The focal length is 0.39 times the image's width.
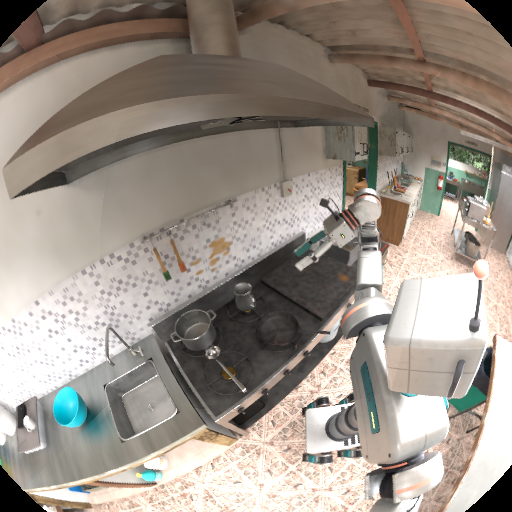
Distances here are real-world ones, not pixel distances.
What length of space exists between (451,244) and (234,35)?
4846 mm

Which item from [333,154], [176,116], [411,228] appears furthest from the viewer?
[411,228]

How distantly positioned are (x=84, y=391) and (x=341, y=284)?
6.191ft

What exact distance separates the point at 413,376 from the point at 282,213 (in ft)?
4.647

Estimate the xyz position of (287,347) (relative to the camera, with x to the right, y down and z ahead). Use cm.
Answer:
(17.4, 50.5, 101.2)

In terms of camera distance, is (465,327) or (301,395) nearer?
(465,327)

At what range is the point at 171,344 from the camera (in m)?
1.098

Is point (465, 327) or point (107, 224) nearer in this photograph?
point (465, 327)

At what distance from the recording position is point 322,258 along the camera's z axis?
5.180 ft

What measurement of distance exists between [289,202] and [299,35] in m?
1.564

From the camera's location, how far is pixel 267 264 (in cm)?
150.2

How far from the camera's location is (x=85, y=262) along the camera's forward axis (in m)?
0.723

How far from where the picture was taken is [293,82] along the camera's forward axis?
54.7 centimetres

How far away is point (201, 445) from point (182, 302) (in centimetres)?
122.7

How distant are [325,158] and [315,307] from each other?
1365mm

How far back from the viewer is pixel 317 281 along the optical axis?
4.478 ft

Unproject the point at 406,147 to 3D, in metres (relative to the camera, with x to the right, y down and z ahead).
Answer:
(3.112, -2.243, 2.852)

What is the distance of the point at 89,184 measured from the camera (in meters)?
0.628

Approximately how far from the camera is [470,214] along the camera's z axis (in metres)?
1.841

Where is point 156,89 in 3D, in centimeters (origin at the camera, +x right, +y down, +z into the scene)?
(-20.8, -34.8, 27.5)

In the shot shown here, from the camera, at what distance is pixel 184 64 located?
365 mm

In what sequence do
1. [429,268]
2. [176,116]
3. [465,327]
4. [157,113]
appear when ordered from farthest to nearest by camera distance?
[429,268] > [176,116] > [157,113] > [465,327]

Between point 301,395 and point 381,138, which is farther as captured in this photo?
point 381,138
